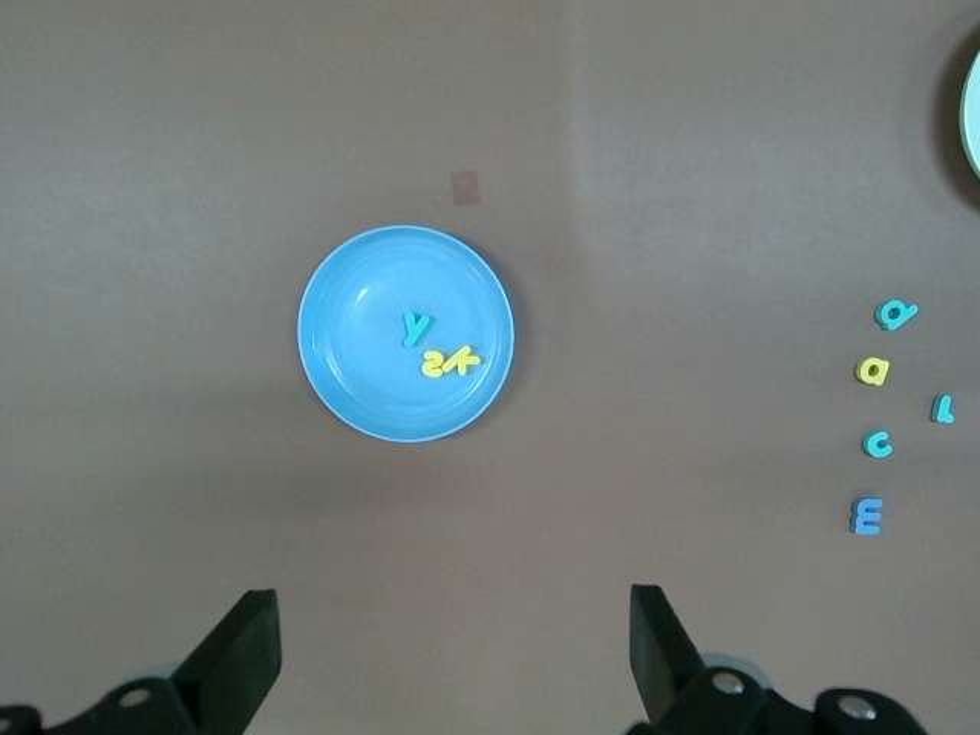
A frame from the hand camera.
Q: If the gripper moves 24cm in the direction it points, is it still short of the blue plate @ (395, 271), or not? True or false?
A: true
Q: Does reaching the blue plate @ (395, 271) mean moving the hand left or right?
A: left
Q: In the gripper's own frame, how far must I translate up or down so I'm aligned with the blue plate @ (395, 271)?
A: up by 12.3cm
